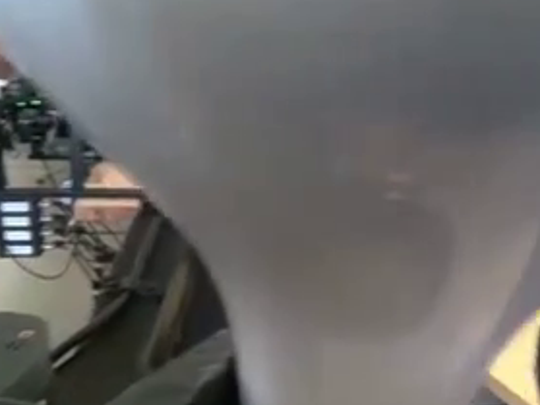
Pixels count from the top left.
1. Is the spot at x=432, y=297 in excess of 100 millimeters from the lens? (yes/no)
No.
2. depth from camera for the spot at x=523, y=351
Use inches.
Somewhere near 36.8 inches.
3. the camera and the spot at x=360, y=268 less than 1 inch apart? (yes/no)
No.
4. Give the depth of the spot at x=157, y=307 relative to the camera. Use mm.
Around 306 millimeters.
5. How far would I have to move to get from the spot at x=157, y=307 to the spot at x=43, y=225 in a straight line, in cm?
My estimate is 165.3 centimeters.
